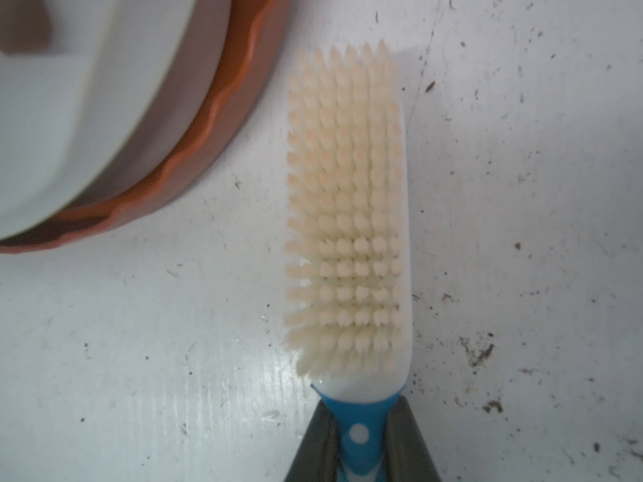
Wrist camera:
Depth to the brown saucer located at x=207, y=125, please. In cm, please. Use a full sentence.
Measured from the camera, the brown saucer located at x=207, y=125 is 9.0 centimetres away.
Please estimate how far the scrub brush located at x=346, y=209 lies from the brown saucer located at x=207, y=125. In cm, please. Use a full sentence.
From the scrub brush located at x=346, y=209 to the brown saucer located at x=207, y=125 it is 5.1 centimetres.
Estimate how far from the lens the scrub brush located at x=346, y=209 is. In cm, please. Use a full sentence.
The distance between the lens and the scrub brush located at x=346, y=209 is 8.4 centimetres.
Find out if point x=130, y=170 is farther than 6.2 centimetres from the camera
yes
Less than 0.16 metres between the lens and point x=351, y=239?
yes
